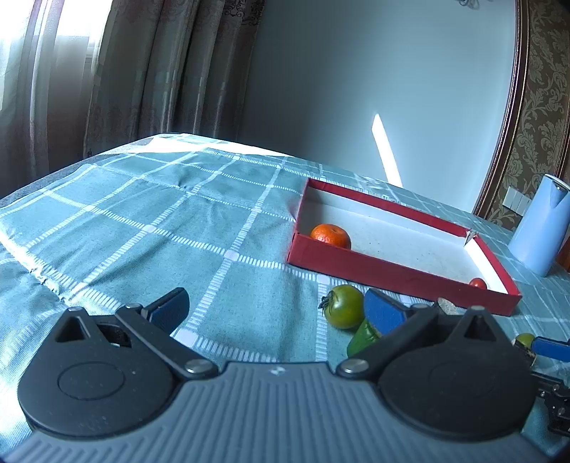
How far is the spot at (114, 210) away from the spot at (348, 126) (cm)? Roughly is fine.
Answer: 110 cm.
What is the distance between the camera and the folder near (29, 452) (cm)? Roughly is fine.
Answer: I don't see any folder in this image.
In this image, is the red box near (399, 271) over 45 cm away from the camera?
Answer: No.
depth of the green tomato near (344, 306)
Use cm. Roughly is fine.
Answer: 18 cm.
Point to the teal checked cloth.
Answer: (160, 221)
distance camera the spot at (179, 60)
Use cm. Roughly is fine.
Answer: 75 cm.
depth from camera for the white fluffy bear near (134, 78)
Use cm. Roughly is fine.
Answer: This image doesn't seem to have a white fluffy bear in it.
